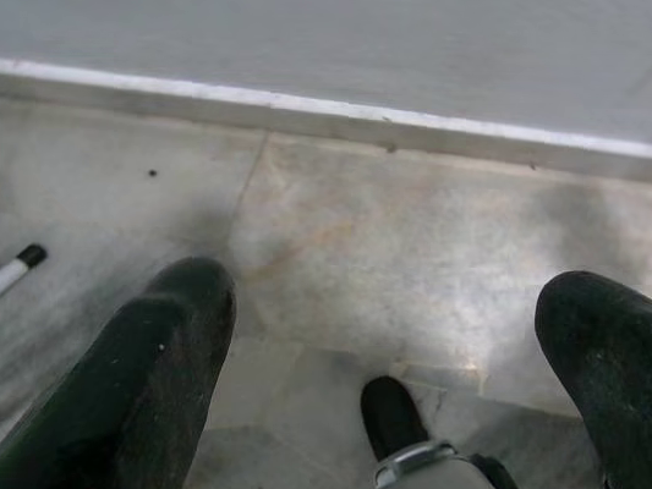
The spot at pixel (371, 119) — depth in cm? Close to 64.0 cm.
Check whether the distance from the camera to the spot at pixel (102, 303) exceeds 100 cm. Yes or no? no
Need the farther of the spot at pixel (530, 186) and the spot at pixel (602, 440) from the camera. That's the spot at pixel (530, 186).
